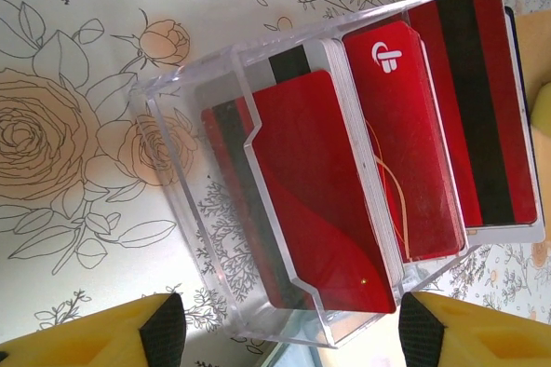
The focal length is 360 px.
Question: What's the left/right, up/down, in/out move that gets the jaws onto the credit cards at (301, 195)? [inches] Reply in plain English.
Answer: Relative to the jaws and in their own frame, the credit cards at (301, 195) is 0.1 in to the right, 0.5 in up and 1.5 in forward.

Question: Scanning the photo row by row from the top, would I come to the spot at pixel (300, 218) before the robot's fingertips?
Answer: Yes.

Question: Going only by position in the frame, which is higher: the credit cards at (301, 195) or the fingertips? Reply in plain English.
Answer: The credit cards at (301, 195) is higher in the frame.

